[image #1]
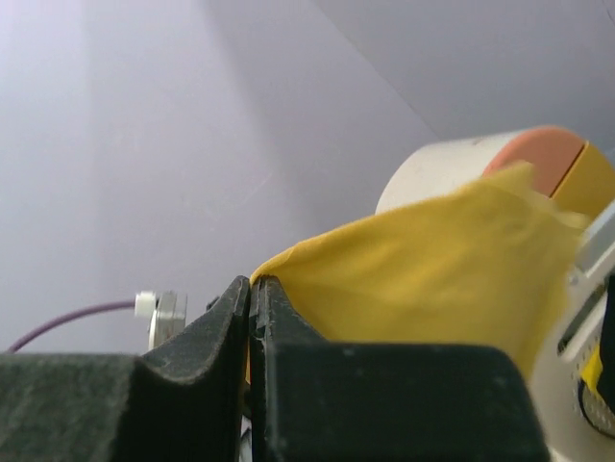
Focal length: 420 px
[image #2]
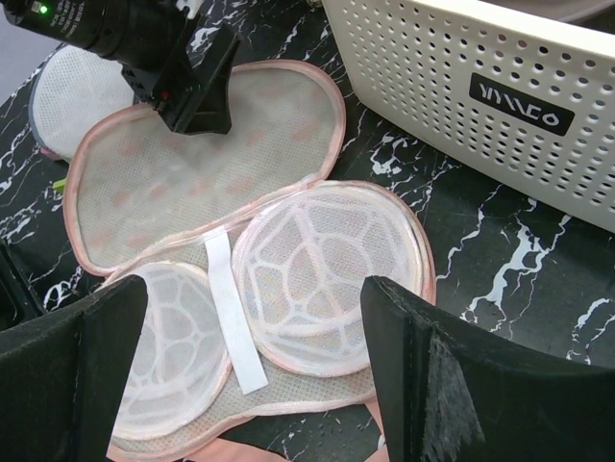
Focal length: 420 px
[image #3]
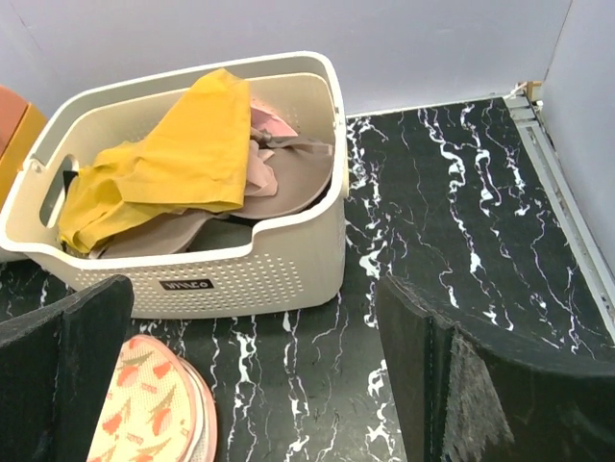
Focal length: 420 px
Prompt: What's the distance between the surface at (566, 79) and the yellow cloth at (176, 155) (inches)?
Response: 21.5 in

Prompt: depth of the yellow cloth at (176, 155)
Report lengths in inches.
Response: 17.2 in

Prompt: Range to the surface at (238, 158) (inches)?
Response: 16.4 in

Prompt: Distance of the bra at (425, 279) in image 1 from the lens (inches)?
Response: 7.2 in

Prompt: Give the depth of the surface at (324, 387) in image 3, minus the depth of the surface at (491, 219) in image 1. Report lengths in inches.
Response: 10.3 in

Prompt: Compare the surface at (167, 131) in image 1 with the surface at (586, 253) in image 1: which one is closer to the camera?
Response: the surface at (586, 253) in image 1

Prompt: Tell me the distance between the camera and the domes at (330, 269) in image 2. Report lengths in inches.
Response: 12.5 in

